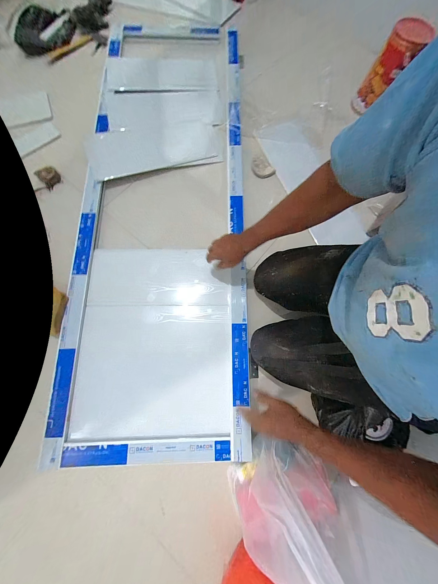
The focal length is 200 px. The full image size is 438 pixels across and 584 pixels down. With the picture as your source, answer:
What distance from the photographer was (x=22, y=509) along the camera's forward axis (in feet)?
3.006

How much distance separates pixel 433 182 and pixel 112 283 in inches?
29.72

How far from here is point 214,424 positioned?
1.973 ft

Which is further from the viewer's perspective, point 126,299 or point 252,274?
point 252,274

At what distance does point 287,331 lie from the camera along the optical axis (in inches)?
21.58

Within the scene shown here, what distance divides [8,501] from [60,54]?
2105mm

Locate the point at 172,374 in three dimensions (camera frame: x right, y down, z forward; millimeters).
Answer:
(-150, 265, 658)

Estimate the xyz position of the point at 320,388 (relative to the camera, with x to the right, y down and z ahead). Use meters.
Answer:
(0.234, 0.223, 0.469)

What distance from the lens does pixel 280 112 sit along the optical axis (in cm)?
95.7

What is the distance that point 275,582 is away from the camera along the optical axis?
43.7 cm

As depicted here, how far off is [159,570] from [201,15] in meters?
2.631

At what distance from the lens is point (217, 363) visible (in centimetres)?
66.1

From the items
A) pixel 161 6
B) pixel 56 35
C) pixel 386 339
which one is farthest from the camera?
pixel 161 6

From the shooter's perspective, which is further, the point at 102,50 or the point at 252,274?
the point at 102,50

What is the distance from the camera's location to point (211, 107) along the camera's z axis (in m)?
1.016

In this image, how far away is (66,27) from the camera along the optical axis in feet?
3.069

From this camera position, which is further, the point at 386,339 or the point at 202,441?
the point at 202,441

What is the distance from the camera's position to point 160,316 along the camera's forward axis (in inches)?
26.70

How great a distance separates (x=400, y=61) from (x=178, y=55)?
975 millimetres

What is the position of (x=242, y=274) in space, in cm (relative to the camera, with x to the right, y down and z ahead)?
(8.3, -6.2, 70.8)

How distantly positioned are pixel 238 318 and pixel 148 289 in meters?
0.320

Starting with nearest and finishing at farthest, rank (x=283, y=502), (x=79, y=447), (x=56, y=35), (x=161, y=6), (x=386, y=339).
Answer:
(x=386, y=339), (x=283, y=502), (x=79, y=447), (x=56, y=35), (x=161, y=6)

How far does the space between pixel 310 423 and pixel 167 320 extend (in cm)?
47.6
